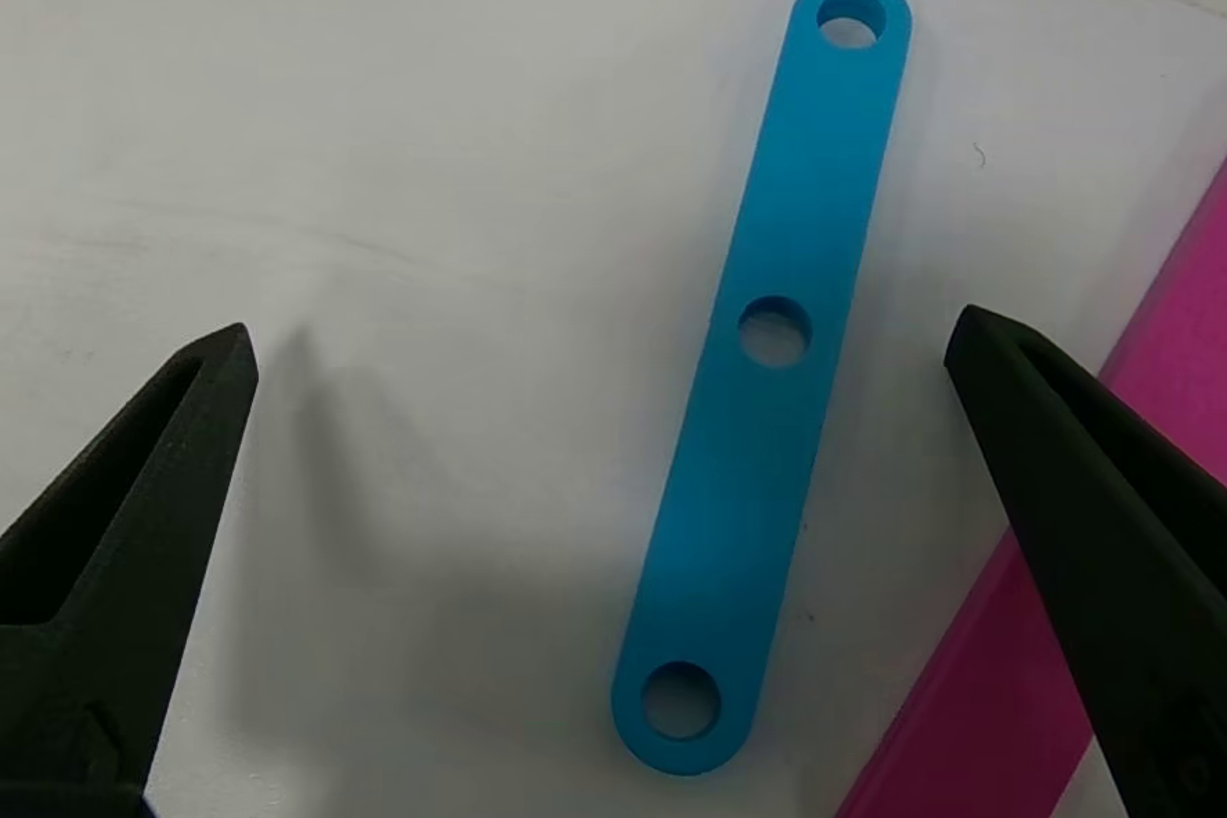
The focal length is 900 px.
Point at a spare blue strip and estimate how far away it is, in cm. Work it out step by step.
Location: (768, 393)
Endpoints: (699, 357), (831, 388)
Apparent size = √((831 − 699)² + (388 − 357)²) = 136 px
True size ≈ 1.8 cm
Distance from the camera = focal length × true size ÷ apparent size = 900 × 1.8 ÷ 136 = 11.9 cm
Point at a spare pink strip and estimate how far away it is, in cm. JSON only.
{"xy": [1216, 350], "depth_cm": 11.8}
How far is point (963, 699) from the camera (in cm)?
11.0
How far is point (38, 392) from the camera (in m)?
0.141
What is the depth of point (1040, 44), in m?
0.138
